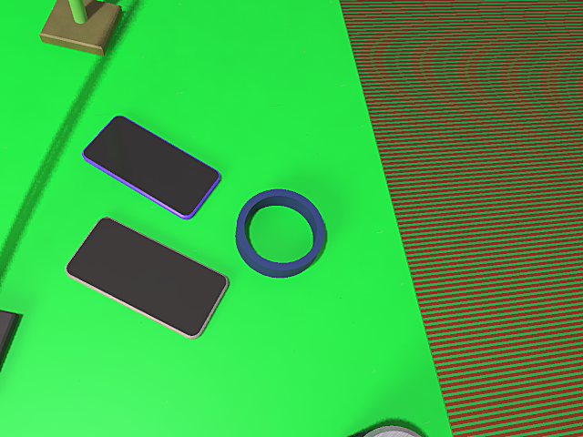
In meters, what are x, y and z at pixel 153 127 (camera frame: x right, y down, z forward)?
(-0.157, -0.104, 0.633)

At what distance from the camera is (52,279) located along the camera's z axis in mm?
544

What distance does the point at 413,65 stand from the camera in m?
1.62

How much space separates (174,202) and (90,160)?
0.335 feet

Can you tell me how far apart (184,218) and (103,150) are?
11.8 cm

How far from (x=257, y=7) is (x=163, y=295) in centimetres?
40.7

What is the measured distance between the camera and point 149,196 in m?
0.59

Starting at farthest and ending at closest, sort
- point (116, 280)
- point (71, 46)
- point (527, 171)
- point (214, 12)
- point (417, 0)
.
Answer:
point (417, 0), point (527, 171), point (214, 12), point (71, 46), point (116, 280)

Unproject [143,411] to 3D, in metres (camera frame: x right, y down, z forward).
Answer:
(-0.135, 0.175, 0.506)

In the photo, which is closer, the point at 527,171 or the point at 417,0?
the point at 527,171

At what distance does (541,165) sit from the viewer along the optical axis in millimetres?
1533

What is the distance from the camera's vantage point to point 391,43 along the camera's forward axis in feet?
5.40

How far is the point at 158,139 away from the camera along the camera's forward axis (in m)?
0.62

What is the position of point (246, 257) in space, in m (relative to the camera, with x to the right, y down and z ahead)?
(-0.046, 0.039, 0.565)

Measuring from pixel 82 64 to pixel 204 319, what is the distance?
1.126 ft

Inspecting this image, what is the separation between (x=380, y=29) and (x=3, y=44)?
48.46 inches

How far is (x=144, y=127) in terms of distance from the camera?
62.3 cm

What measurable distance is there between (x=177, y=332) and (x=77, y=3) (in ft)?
1.29

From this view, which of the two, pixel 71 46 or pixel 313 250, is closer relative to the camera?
pixel 313 250

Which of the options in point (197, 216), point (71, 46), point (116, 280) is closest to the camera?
point (116, 280)

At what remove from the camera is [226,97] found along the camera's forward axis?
2.179 feet

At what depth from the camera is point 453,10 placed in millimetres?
1740
